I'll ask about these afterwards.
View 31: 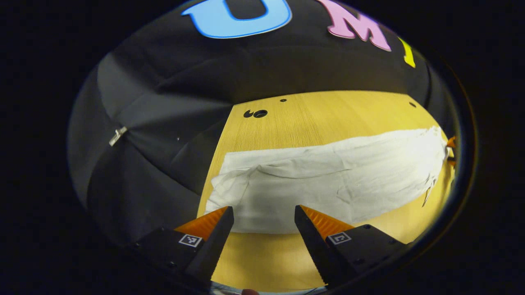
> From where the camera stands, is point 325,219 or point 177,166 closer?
point 325,219
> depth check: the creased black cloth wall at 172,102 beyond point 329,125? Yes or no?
Yes.
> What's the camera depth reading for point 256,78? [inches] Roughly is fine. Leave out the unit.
18
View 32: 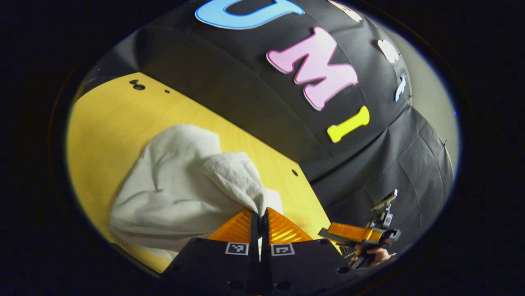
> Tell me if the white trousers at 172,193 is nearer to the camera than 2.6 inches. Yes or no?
No.
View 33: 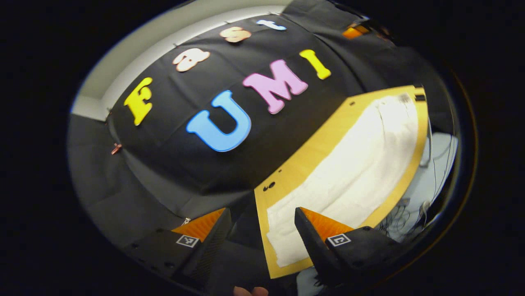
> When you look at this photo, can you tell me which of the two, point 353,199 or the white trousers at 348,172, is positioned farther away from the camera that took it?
white trousers at 348,172
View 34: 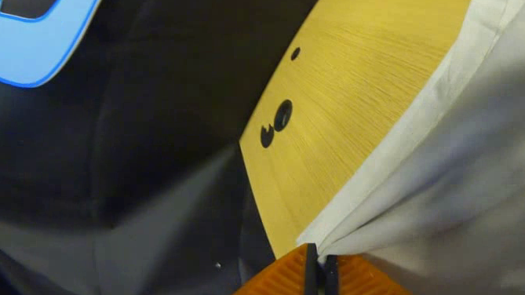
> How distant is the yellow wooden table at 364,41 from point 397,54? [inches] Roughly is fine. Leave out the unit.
3
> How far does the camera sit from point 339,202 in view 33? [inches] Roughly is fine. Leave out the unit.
13
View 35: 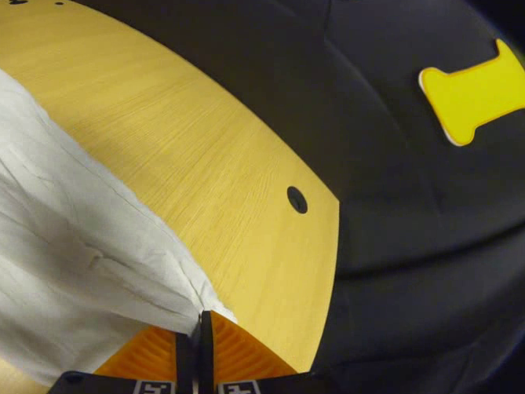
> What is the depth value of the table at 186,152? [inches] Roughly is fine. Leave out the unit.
12
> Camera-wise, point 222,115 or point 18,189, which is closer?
point 18,189
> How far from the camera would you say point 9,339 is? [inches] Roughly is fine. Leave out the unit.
3
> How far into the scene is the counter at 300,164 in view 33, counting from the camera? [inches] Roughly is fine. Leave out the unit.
30
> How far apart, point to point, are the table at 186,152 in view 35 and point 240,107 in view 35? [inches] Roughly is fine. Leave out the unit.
9
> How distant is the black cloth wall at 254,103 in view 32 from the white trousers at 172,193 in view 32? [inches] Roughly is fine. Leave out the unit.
16
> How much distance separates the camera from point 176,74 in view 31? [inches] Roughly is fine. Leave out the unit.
14
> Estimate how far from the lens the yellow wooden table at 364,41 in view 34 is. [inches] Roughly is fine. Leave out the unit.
10
